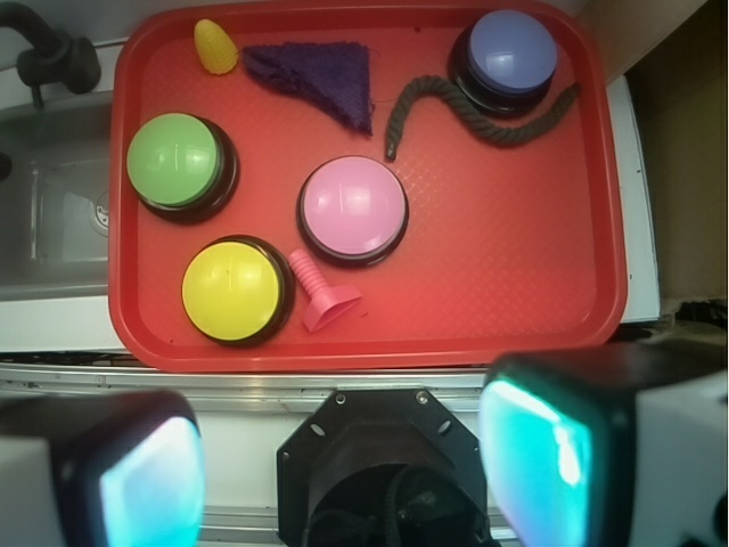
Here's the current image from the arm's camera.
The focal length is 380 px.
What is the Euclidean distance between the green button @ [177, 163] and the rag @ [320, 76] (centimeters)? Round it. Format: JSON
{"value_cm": 13}
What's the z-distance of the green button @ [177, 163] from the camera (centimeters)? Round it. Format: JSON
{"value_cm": 27}
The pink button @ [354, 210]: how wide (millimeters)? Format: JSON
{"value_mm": 81}
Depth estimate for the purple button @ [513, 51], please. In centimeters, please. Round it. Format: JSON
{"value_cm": 27}
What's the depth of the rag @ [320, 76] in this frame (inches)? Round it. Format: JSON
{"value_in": 12}
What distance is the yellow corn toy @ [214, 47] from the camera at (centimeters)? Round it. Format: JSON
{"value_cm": 29}
